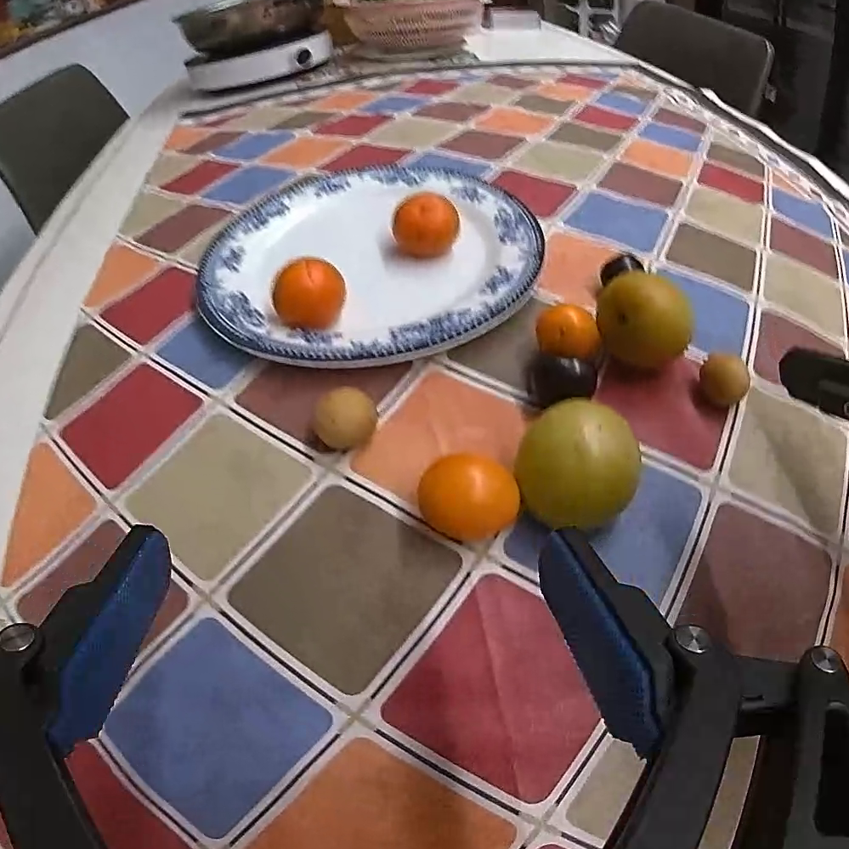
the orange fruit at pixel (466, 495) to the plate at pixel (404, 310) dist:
13.3 cm
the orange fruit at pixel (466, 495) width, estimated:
3.7 cm
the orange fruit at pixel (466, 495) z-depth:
17.7 cm
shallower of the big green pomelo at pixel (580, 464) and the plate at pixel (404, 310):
the big green pomelo
